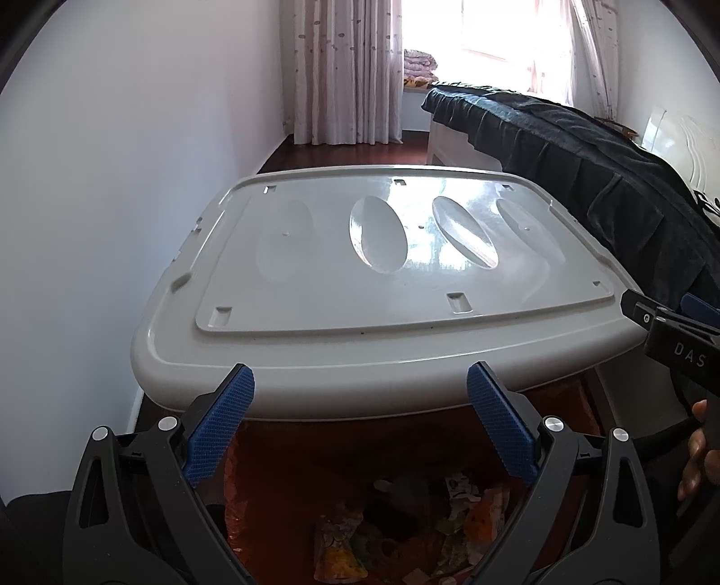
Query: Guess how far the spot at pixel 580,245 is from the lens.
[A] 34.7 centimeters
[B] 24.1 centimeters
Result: A
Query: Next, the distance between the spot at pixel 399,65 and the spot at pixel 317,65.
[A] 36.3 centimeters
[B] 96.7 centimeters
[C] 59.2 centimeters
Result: C
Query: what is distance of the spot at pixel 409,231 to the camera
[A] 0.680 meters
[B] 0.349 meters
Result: B
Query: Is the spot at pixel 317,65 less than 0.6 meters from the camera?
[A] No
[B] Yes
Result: A
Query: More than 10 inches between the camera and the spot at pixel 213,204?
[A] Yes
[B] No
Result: A
